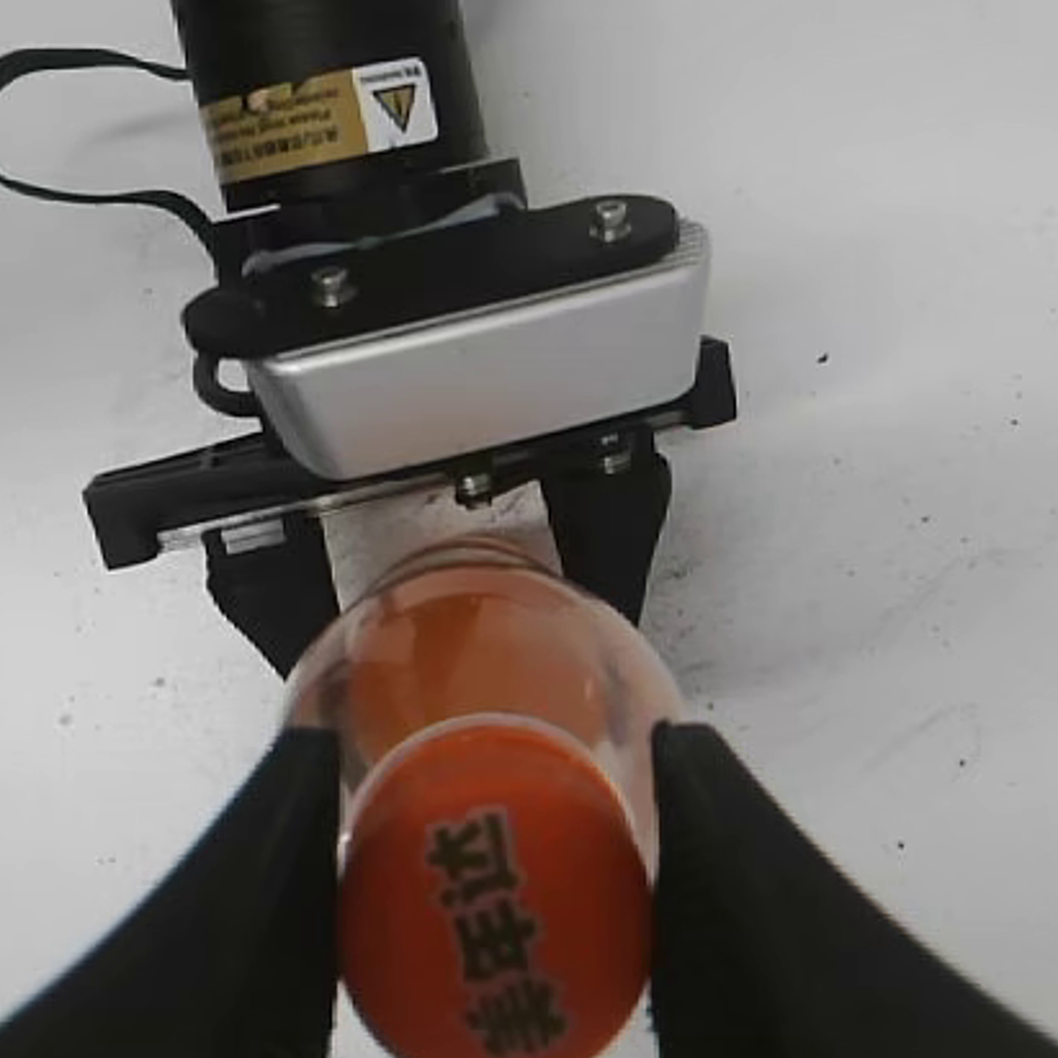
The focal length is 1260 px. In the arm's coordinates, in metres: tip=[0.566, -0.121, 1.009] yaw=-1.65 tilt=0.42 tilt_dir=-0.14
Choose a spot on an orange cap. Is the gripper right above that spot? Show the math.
Orange cap: pixel (492, 902)
Spot straight below the gripper: (501, 836)
Gap right in the image: about -0.001 m
Gap up in the image: about -0.001 m
Image right, in the arm's axes = (cos(yaw), sin(yaw)) = (cos(-1.65), sin(-1.65)) = (-0.079, -0.997)
Image up, in the arm's axes = (-sin(yaw), cos(yaw)) = (0.997, -0.079)
Move = gap right * image right + gap up * image up = -0.001 * (-0.079, -0.997) + (-0.001) * (0.997, -0.079) = (-0.001, 0.001) m
Target = tip + move = (0.566, -0.121) + (-0.001, 0.001) = (0.565, -0.120) m
Distance to move = sqrt((-0.001)^2 + 0.001^2) = 0.001 m
Lined up (within 0.02 m)? 0.001 < 0.02, so yes
